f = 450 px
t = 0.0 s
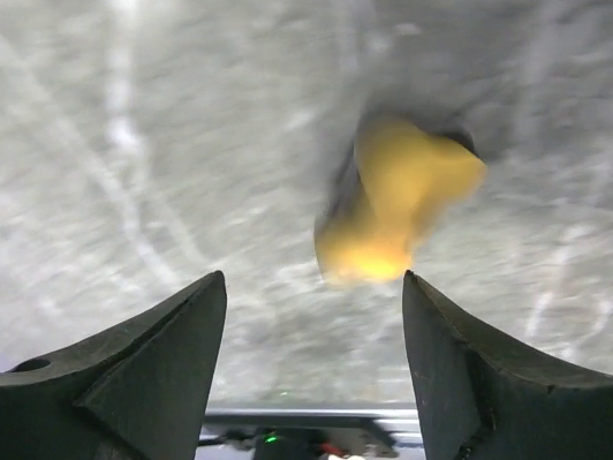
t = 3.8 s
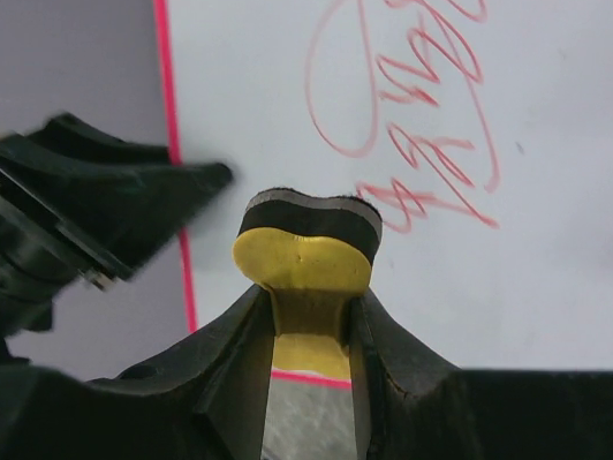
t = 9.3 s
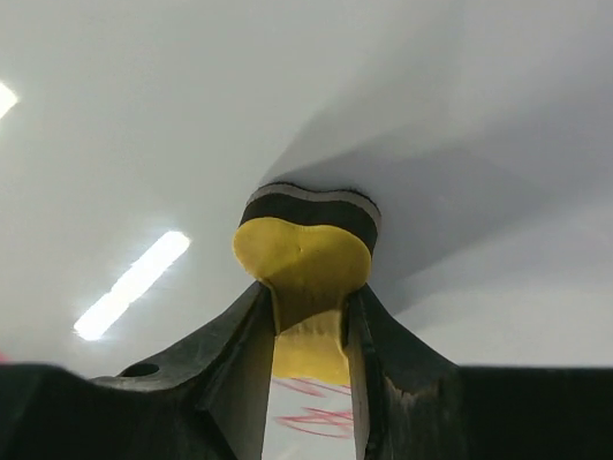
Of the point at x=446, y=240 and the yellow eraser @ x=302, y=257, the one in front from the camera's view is the yellow eraser @ x=302, y=257.
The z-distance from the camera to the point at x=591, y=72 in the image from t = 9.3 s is 4.6 in.
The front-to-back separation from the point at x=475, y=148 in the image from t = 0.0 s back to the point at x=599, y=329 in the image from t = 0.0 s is 2.3 in.
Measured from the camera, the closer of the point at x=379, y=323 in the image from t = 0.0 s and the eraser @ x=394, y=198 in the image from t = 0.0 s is the eraser @ x=394, y=198 in the image from t = 0.0 s.
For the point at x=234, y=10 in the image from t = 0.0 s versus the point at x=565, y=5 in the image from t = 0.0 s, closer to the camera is the point at x=565, y=5 in the image from t = 0.0 s.
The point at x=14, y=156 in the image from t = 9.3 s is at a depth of 6.9 in.
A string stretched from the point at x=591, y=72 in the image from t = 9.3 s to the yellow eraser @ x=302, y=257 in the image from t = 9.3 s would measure 3.6 in.
